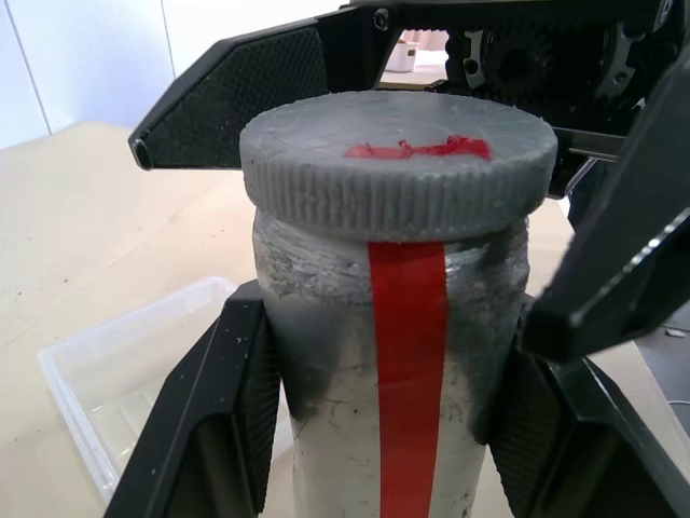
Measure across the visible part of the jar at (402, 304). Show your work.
Physical size ~ 4.0 cm
Endpoints: (265, 304), (520, 304)
Size in the image = 520 - 265 = 255 px
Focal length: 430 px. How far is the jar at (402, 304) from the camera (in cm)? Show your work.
Depth = focal length * physical size / size in the image = 430 * 4.0 / 255 = 6.7 cm
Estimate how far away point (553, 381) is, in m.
0.06
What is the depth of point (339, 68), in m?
0.10
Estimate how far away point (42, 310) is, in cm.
26.8
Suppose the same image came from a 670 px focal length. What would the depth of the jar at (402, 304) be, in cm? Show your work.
Depth = focal length * physical size / size in the image = 670 * 4.0 / 255 = 10.5 cm
